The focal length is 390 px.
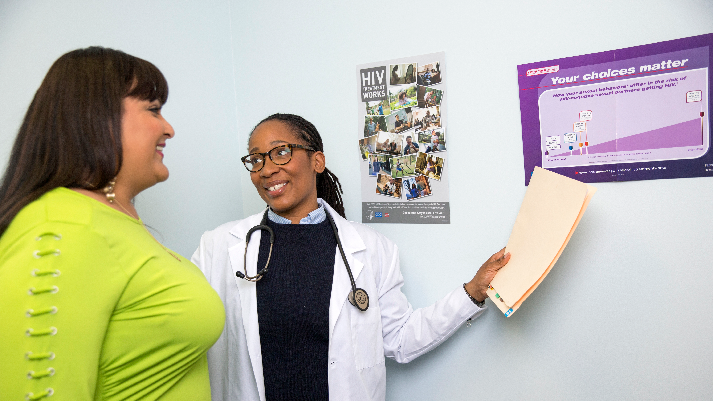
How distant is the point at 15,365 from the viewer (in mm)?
555

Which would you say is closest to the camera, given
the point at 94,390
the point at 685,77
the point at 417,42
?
the point at 94,390

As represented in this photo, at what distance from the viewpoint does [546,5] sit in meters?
1.19

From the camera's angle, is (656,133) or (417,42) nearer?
(656,133)

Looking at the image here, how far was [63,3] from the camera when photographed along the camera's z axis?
3.67ft

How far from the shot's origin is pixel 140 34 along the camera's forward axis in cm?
132

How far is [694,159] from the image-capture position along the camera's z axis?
105cm

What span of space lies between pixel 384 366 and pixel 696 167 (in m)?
1.05

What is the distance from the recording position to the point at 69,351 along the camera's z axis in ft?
1.88

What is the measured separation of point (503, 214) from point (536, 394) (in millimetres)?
580

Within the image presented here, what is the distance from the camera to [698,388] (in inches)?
42.6

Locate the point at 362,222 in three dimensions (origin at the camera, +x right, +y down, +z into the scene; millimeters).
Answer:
(23, 83, 1491)

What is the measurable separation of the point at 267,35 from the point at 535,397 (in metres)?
1.65

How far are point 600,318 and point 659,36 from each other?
0.81 meters

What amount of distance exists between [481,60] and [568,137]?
1.20 feet

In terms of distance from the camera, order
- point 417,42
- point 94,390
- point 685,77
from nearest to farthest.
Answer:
point 94,390
point 685,77
point 417,42

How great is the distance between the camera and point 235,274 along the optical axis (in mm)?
1122

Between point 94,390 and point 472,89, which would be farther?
point 472,89

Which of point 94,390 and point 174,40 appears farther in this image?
point 174,40

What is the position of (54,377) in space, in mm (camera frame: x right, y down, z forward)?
(-434, 255, 562)

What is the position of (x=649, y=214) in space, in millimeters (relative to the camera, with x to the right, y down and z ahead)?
(830, 40, 1107)

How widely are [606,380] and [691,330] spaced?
27 cm

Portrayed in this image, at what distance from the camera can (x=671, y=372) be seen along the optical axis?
3.63 feet
